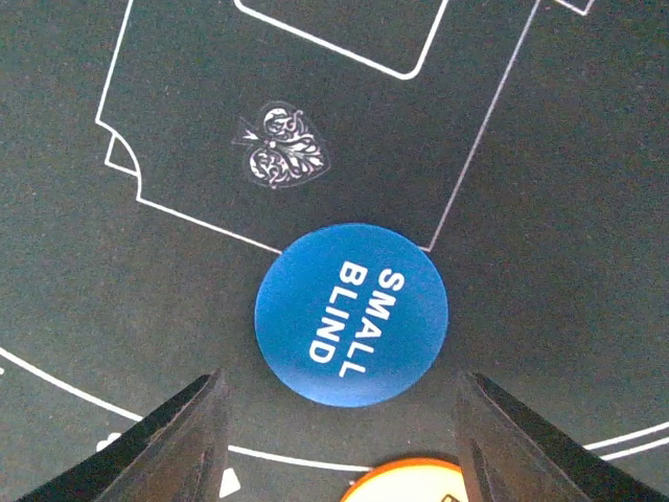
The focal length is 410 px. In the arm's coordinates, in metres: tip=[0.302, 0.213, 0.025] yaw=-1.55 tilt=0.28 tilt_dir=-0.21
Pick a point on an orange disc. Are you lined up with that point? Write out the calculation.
Orange disc: at (413, 484)
Going straight down, the gripper lands at: (338, 369)
Gap right in the picture ≈ 0.021 m
Gap up in the picture ≈ -0.036 m
Picture right, in the arm's axes = (cos(yaw), sin(yaw)) = (cos(-1.55), sin(-1.55)) = (0.021, -1.000)
Picture up, in the arm's axes = (-sin(yaw), cos(yaw)) = (1.000, 0.021)
Move = gap right × picture right + gap up × picture up = 0.021 × (0.021, -1.000) + (-0.036) × (1.000, 0.021) = (-0.036, -0.022) m
Goal = tip + move = (0.302, 0.213) + (-0.036, -0.022) = (0.266, 0.191) m
Distance to move = √((-0.036)² + (-0.022)²) = 0.042 m
Lined up (within 0.02 m)? 0.042 ≥ 0.02, so no
